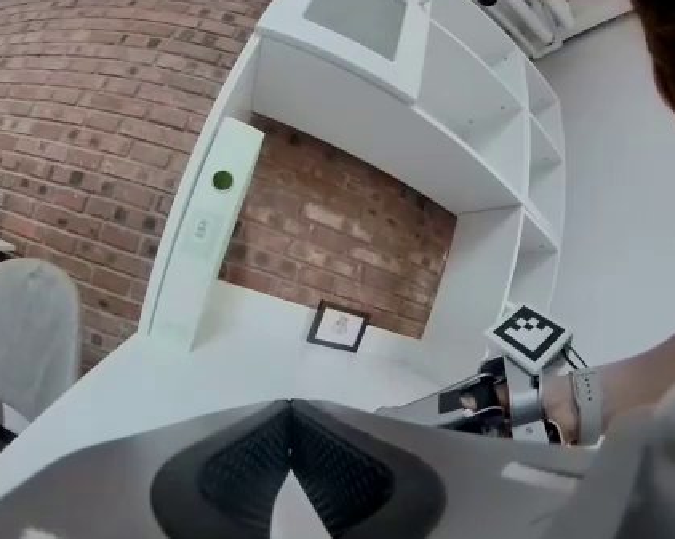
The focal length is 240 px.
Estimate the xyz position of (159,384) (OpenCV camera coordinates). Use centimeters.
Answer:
(-17.5, 11.7, 18.4)

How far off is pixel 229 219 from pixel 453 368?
0.645m

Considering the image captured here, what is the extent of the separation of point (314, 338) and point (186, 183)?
0.444m

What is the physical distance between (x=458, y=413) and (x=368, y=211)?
0.626 m

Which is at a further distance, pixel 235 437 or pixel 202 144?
pixel 202 144

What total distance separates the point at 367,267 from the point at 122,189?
72.4 cm

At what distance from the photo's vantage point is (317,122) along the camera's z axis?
524 millimetres

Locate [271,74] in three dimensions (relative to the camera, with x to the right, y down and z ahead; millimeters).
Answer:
(-112, -381, 386)

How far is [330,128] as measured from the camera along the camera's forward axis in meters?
0.539

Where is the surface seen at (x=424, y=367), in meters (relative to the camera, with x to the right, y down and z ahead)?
(0.269, 0.289, 0.693)

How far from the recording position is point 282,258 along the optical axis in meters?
0.638

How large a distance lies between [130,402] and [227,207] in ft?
0.797

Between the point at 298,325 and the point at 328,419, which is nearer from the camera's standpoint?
the point at 328,419

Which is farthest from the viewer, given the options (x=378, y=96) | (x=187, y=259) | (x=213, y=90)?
(x=213, y=90)

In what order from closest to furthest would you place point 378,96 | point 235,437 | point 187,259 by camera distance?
1. point 235,437
2. point 187,259
3. point 378,96

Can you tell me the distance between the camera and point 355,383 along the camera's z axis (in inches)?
16.50

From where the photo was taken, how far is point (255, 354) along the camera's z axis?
0.368m

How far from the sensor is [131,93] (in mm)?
431

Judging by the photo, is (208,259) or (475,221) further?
(475,221)

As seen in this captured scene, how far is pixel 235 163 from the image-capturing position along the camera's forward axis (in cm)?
28.0

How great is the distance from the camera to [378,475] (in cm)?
5.8

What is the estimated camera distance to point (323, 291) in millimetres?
694

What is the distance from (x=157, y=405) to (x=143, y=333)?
0.139 m
